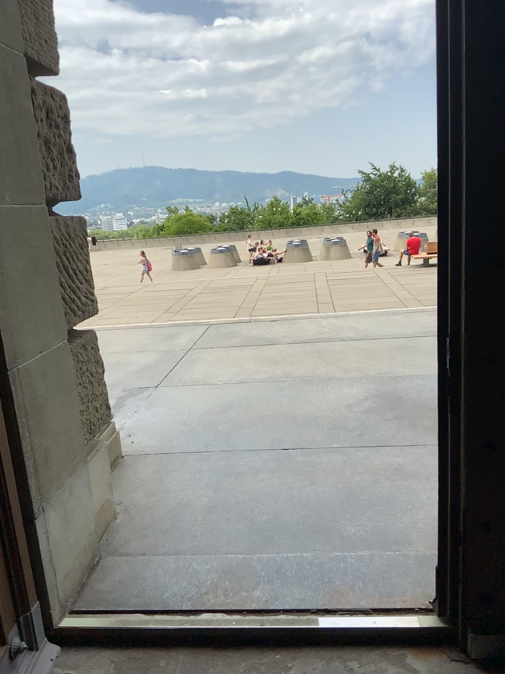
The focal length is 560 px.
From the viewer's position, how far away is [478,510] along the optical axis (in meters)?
1.66

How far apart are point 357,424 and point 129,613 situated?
2.02 meters

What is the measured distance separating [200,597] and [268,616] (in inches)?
10.7

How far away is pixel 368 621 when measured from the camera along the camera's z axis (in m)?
1.90

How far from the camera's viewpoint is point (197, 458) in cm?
329

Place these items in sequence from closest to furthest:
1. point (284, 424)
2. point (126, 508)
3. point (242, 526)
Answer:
point (242, 526) < point (126, 508) < point (284, 424)

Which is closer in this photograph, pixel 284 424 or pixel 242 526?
pixel 242 526

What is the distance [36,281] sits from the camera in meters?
1.96

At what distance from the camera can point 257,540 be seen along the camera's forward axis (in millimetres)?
2426

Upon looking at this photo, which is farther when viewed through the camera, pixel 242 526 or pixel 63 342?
pixel 242 526

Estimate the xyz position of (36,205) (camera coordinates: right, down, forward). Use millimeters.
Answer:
(-765, -458, 1980)

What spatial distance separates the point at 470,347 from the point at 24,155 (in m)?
1.55

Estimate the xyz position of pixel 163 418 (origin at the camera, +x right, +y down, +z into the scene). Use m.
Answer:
(-0.64, 0.59, 3.97)

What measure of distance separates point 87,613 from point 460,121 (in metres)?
2.00

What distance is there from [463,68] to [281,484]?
6.95 ft

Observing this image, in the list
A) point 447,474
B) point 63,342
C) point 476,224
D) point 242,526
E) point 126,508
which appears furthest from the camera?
point 126,508

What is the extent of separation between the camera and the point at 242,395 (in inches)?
175

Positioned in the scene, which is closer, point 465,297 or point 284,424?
point 465,297

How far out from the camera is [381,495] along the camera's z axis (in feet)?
8.88

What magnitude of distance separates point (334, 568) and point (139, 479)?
1288 mm

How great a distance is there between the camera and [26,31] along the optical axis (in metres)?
2.03

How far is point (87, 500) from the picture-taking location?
234cm

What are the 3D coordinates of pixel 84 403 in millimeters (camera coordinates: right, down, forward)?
(-722, 289, 2389)
